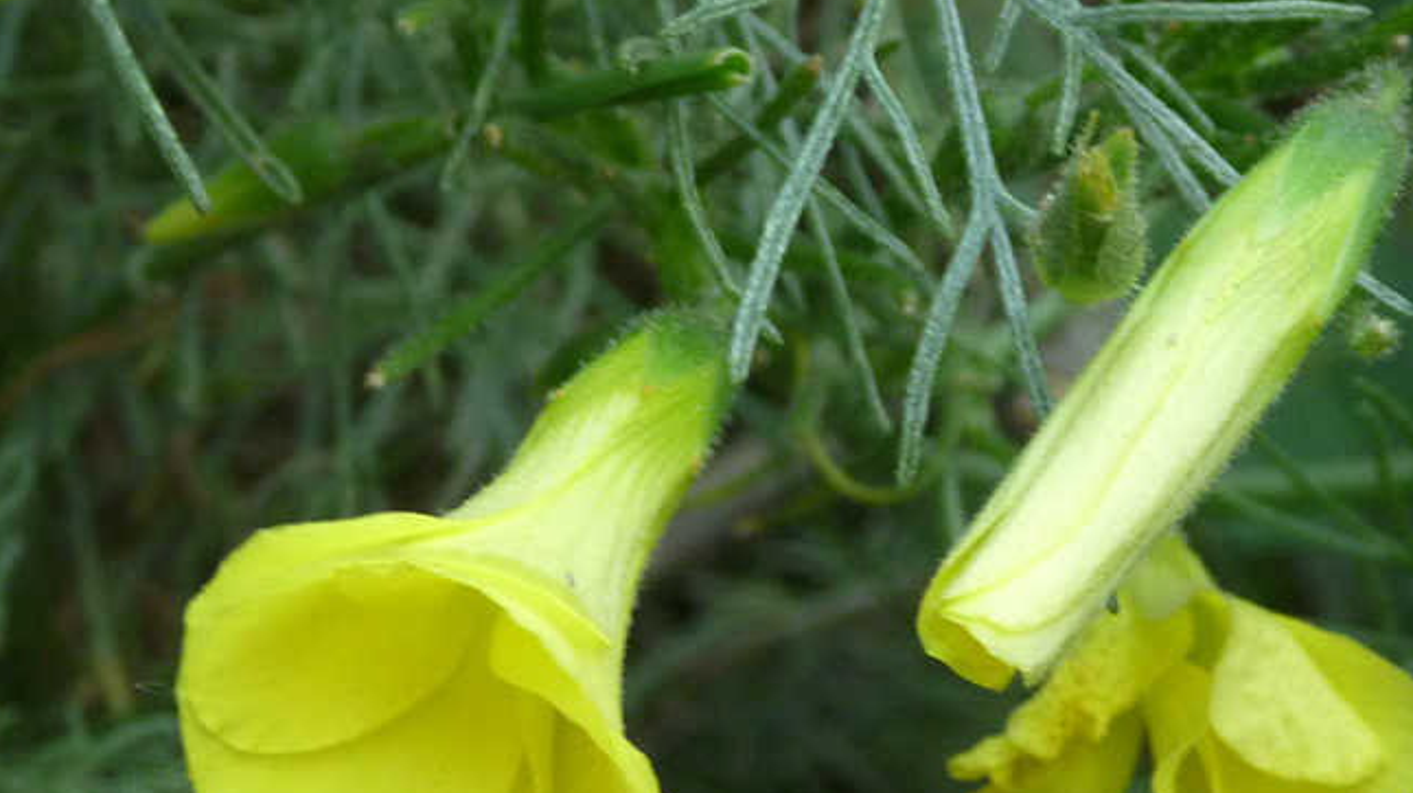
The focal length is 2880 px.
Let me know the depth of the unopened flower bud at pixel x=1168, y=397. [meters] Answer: ~0.141 meters
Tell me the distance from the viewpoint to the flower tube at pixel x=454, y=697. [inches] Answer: ~6.0 inches
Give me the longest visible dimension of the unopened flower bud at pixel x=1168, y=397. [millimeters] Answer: ~36 millimeters
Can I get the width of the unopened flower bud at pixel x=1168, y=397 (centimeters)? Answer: ~0.8 centimeters
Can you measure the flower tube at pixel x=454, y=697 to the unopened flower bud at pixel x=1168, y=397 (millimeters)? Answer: ~42 millimeters
